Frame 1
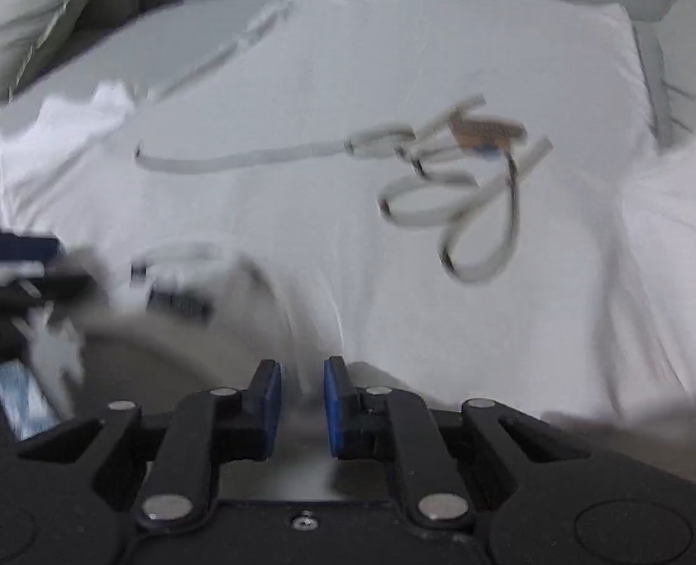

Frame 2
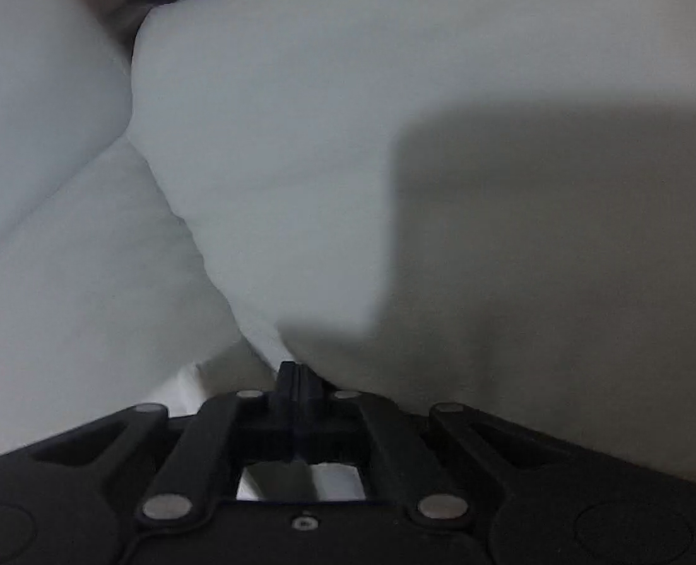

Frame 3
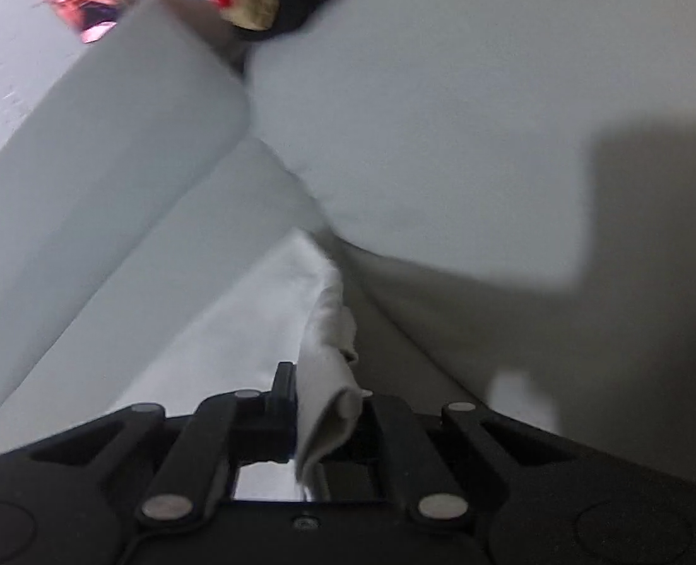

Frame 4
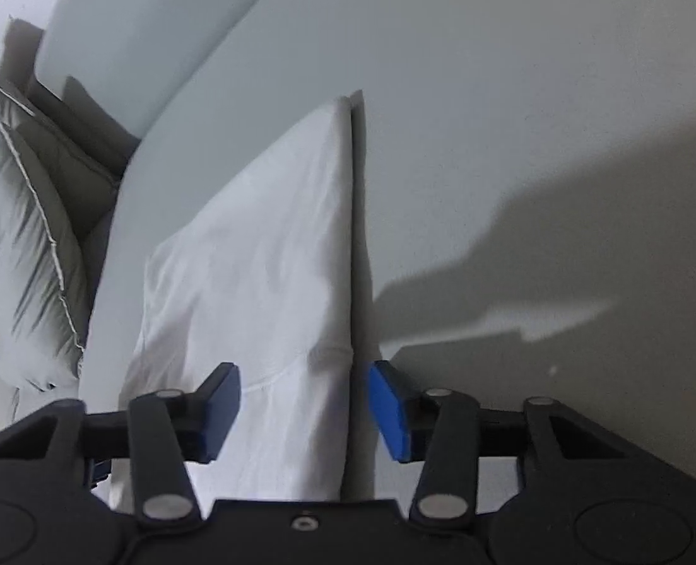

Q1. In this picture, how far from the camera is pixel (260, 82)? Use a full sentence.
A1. Relative to the camera, pixel (260, 82) sits at a depth of 0.350 metres.

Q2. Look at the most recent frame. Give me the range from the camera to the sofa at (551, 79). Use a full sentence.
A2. The picture puts the sofa at (551, 79) at a depth of 0.143 metres.

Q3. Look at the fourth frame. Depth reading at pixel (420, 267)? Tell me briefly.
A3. Measured from the camera, pixel (420, 267) is 0.164 metres away.

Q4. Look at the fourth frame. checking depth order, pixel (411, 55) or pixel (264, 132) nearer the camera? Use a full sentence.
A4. Between pixel (411, 55) and pixel (264, 132), the one that comes first in depth is pixel (411, 55).

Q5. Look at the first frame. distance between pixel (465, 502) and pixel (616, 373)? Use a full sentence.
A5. The real-world distance between pixel (465, 502) and pixel (616, 373) is approximately 0.122 metres.

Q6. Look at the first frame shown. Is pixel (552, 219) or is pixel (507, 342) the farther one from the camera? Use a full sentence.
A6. Of pixel (552, 219) and pixel (507, 342), the one farther from the camera is pixel (552, 219).

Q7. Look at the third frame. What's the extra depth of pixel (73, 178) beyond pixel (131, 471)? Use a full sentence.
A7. Along the viewing axis, pixel (73, 178) lies beyond pixel (131, 471) by 0.457 metres.

